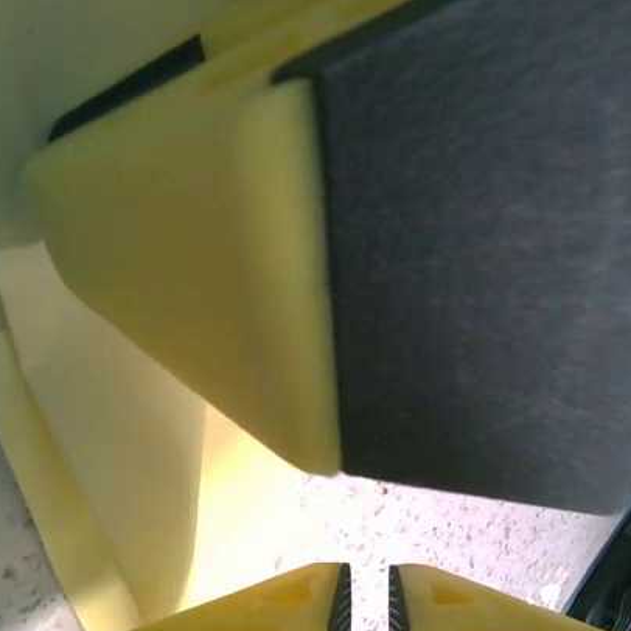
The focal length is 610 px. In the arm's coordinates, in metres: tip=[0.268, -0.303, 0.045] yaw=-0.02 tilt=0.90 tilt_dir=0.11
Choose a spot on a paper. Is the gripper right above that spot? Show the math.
Paper: at (98, 448)
Where the gripper would land: (223, 508)
Error right in the picture ~ -0.021 m
Error up in the picture ~ 0.022 m
Picture right, in the arm's axes = (cos(yaw), sin(yaw)) = (cos(-0.02), sin(-0.02)) = (1.000, -0.020)
Picture up, in the arm's axes = (-sin(yaw), cos(yaw)) = (0.020, 1.000)
Move = error right * picture right + error up * picture up = -0.021 * (1.000, -0.020) + 0.022 * (0.020, 1.000) = (-0.021, 0.022) m
Goal = tip + move = (0.268, -0.303) + (-0.021, 0.022) = (0.247, -0.281) m
Length of the move = sqrt((-0.021)**2 + 0.022**2) = 0.030 m
Lined up (within 0.02 m)? 0.030 >= 0.02, so no
